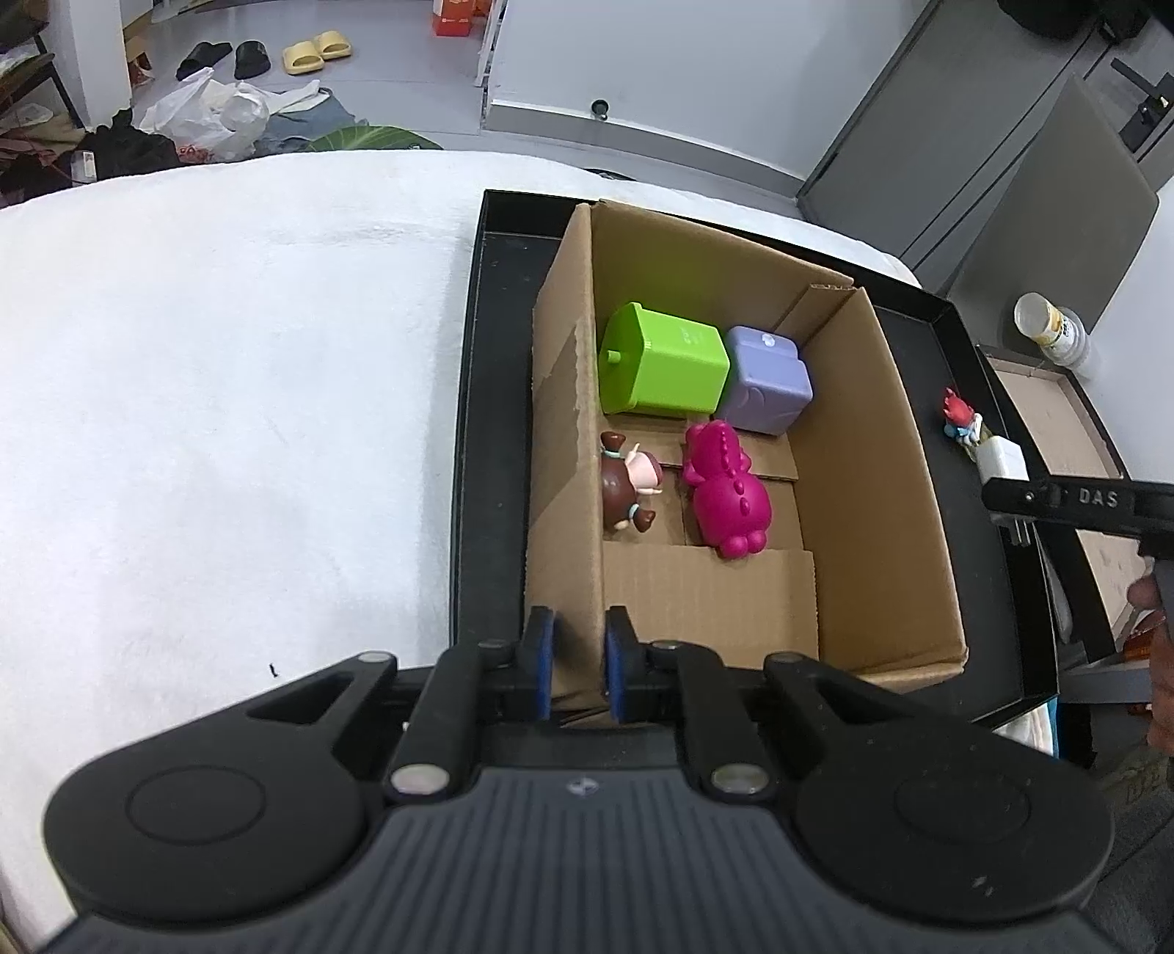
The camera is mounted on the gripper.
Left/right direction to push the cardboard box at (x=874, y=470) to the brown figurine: left.
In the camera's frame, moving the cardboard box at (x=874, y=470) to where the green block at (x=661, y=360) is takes 10.6 cm left, 5.1 cm up and 0.6 cm forward.
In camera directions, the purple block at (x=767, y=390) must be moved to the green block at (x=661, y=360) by 5.9 cm left, 0.8 cm up and 2.1 cm back.
